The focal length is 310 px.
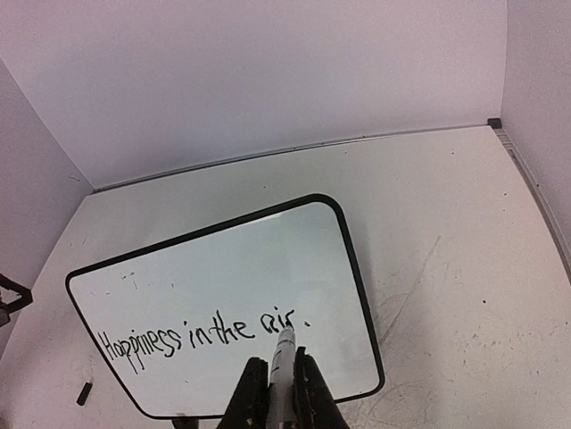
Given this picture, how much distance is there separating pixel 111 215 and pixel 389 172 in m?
0.660

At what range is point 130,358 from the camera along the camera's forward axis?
11.38 inches

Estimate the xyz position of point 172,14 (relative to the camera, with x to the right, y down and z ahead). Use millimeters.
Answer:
(-203, -385, 478)

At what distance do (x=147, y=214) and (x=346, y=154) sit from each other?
449 mm

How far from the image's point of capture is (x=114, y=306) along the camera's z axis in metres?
0.275

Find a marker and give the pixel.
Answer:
(285,349)

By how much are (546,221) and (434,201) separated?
18.5cm

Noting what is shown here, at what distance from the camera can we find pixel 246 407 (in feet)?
0.208

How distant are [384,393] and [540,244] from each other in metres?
0.291

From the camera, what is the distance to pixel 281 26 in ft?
1.573

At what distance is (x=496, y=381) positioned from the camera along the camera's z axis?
0.243m

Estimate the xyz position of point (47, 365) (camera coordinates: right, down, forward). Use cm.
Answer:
(-45.8, 29.2, 44.3)

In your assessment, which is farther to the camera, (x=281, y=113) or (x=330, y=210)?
(x=281, y=113)

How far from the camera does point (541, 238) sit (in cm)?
32.3

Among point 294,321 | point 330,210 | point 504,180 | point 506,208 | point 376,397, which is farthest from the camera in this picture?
point 504,180

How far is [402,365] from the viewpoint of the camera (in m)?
0.297

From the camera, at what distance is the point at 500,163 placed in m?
0.431

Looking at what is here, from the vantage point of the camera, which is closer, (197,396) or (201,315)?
(201,315)
